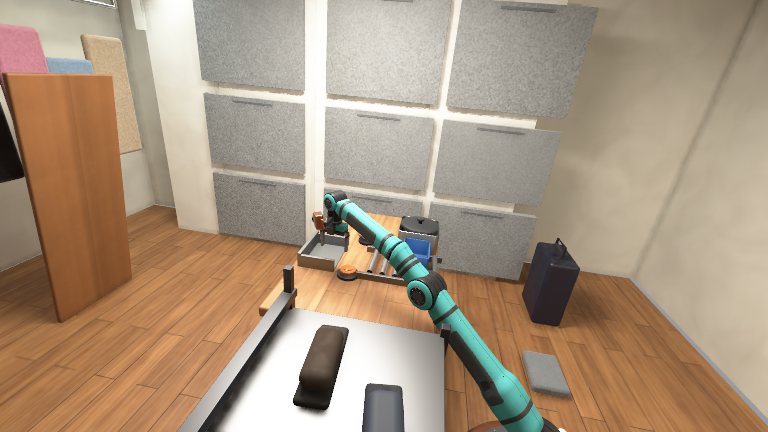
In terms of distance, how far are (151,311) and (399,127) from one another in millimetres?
2283

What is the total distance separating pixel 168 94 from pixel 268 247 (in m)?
1.63

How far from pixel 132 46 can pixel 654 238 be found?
17.898 feet

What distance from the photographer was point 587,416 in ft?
6.25

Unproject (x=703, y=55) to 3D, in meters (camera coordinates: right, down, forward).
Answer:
(2.525, -1.268, 2.633)

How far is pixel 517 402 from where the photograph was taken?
1.04 meters

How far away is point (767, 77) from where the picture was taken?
231.0cm

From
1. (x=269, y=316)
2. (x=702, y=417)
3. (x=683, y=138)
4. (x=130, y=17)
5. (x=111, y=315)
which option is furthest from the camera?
(x=130, y=17)

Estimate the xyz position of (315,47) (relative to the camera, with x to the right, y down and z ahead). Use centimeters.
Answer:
(-54.0, -132.7, 262.4)

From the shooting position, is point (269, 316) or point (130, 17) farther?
point (130, 17)

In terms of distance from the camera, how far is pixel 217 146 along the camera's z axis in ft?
9.95

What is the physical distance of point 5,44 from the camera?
5.736 feet

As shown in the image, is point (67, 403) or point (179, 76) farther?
point (179, 76)

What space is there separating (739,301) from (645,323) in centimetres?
61.9

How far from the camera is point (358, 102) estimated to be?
273.5cm

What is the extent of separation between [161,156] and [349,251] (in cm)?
317.5

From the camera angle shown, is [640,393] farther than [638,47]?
No

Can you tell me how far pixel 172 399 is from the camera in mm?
1774

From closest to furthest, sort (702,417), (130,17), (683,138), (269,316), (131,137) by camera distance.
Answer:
(269,316)
(702,417)
(131,137)
(683,138)
(130,17)

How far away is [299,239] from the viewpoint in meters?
3.27

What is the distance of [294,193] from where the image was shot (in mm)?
3086

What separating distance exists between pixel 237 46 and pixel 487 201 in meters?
2.42

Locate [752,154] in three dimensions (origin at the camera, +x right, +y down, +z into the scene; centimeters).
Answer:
(258.4, -43.1, 233.6)
